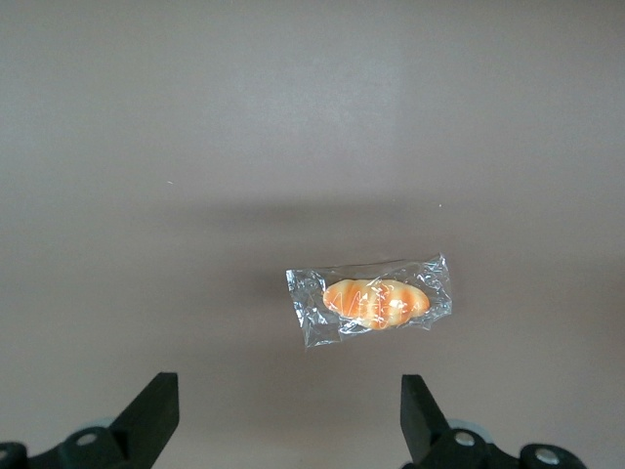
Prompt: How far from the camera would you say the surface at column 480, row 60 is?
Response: ~43.3 centimetres

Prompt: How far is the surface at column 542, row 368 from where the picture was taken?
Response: ~52.6 centimetres

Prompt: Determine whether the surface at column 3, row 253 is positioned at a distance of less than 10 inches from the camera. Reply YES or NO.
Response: NO

